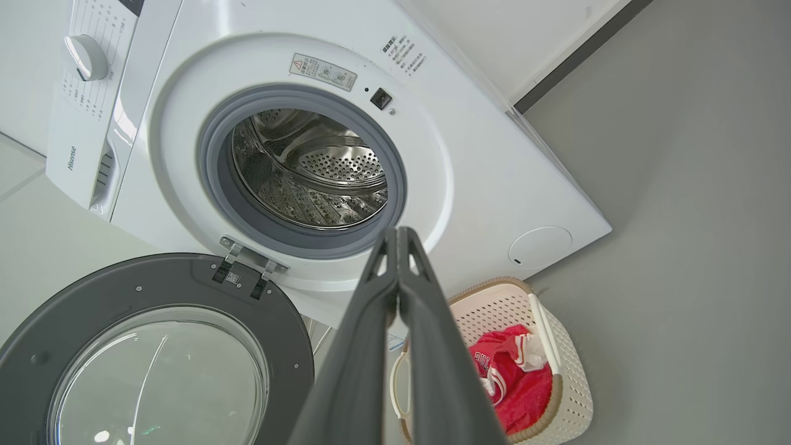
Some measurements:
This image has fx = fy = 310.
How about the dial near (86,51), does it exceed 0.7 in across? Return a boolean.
True
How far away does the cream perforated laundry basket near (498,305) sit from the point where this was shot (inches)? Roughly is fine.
About 22 in from the camera.
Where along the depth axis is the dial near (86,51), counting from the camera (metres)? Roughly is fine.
0.36 m.
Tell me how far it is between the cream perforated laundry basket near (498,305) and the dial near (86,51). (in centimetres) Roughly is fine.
Best guess: 72 cm.
